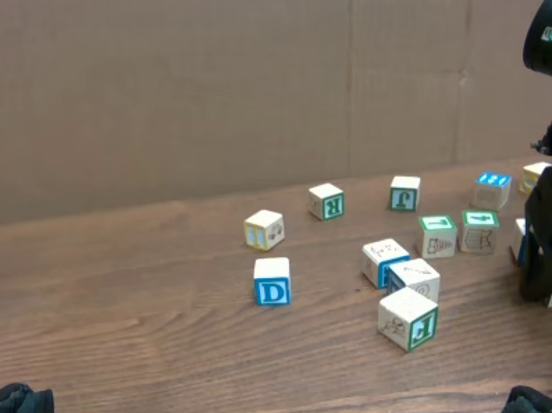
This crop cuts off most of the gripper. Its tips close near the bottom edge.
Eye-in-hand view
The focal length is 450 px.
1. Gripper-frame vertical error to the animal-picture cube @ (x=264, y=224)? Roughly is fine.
down by 4 inches
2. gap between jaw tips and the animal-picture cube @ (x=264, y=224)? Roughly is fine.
15 inches
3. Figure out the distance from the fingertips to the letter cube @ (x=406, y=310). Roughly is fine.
10 inches
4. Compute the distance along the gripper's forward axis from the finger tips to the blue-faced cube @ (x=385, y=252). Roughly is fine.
11 inches
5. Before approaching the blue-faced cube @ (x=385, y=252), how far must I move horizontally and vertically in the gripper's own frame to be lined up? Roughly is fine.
right by 4 inches, down by 4 inches
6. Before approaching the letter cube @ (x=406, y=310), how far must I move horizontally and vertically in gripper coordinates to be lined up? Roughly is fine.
right by 4 inches, down by 4 inches
